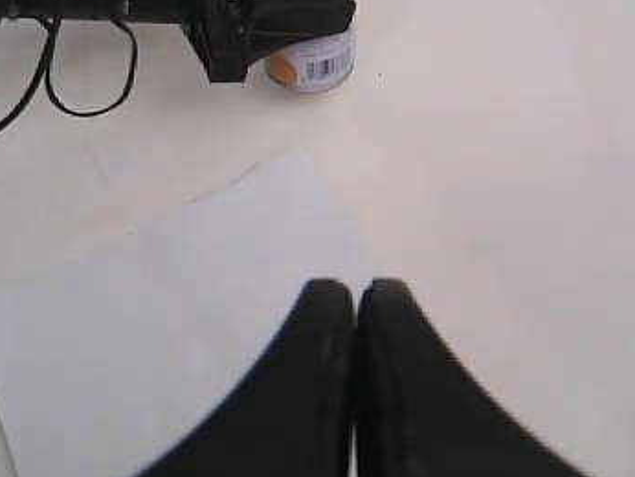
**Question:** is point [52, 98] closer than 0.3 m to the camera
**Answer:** no

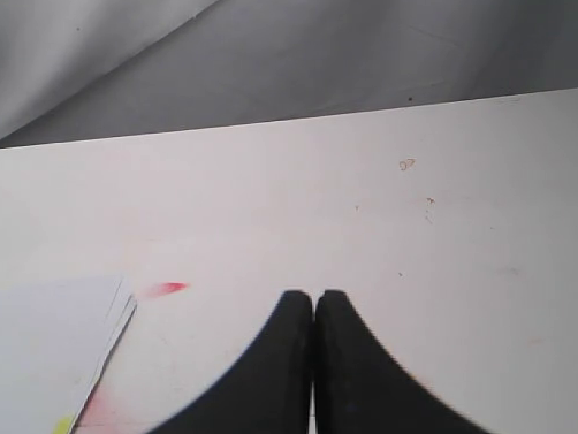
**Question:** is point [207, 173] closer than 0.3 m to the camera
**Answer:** no

